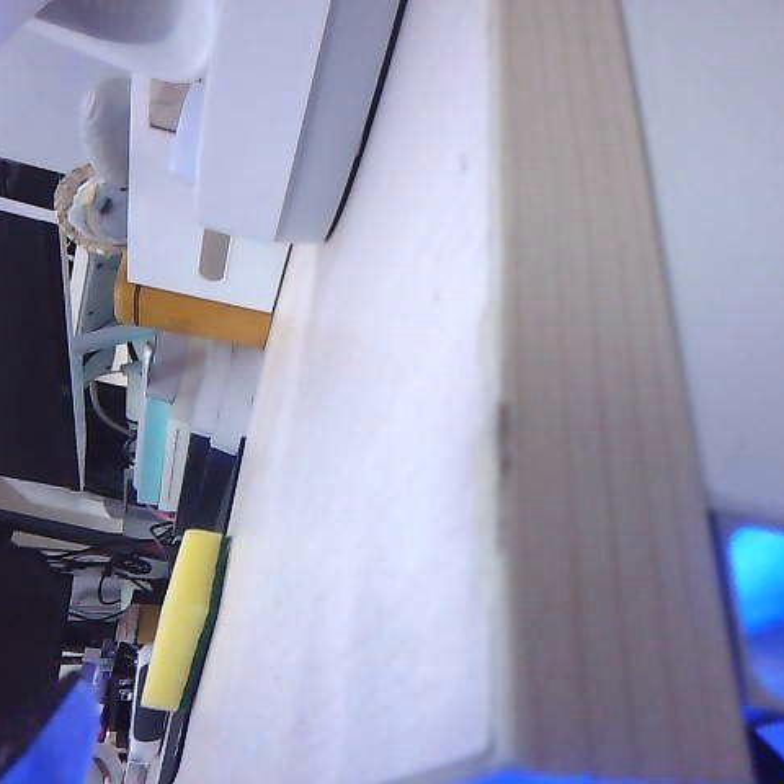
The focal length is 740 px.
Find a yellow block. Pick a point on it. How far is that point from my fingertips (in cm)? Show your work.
Where the fingertips would meet: at (379, 679), depth ≈ 9.6 cm
Yellow block: at (187, 603), depth ≈ 46.3 cm
Ahead = object depth - fingertip depth = 46.3 - 9.6 = 36.7 cm
Right of the fingertips ≈ -15.4 cm
Down from the fingertips ≈ 9.6 cm
Total distance = sqrt(ahead^2 + right^2 + down^2) = sqrt(36.7^2 + (-15.4)^2 + 9.6^2) = 40.9 cm
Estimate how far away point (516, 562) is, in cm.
6.5
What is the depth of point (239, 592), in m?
0.343
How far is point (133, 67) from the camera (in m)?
0.345
